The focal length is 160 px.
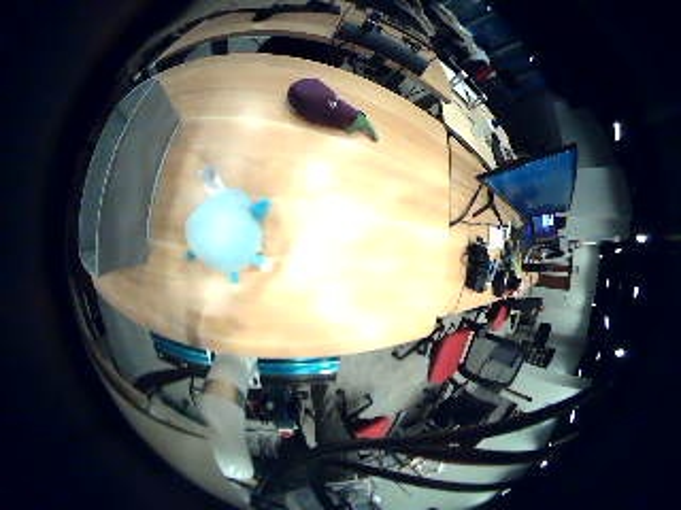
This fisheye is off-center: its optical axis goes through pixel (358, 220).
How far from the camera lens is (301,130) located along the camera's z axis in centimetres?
28.6

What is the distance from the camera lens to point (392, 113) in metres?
0.38

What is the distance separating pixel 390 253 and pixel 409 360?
1617 mm

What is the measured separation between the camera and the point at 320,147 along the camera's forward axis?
0.992ft

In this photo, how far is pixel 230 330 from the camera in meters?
0.23

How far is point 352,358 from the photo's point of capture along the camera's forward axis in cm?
105.3

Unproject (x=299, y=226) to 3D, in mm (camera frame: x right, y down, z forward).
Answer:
(-105, -12, 287)

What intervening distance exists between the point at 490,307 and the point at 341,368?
1821 mm

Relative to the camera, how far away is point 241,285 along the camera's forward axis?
242 millimetres

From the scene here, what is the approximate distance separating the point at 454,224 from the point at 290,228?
52.7 centimetres

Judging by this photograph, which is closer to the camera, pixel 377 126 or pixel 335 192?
pixel 335 192

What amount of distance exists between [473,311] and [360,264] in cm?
224.5

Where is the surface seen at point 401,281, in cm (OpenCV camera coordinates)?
(11.3, 12.0, 37.7)

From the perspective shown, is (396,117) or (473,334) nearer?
(396,117)

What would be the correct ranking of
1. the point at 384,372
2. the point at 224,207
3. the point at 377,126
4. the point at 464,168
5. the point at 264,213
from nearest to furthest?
the point at 224,207
the point at 264,213
the point at 377,126
the point at 464,168
the point at 384,372

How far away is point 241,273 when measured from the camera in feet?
0.80

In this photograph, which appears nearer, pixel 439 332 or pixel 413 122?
pixel 413 122

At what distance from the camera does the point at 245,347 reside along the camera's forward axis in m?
0.23

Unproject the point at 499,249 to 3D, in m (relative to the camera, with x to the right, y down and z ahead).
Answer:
(0.836, 0.097, 0.721)

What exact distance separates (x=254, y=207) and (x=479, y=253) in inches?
28.50

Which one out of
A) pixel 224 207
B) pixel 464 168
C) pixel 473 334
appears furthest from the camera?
pixel 473 334

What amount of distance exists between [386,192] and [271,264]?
28.3 centimetres

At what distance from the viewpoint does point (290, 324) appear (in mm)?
274
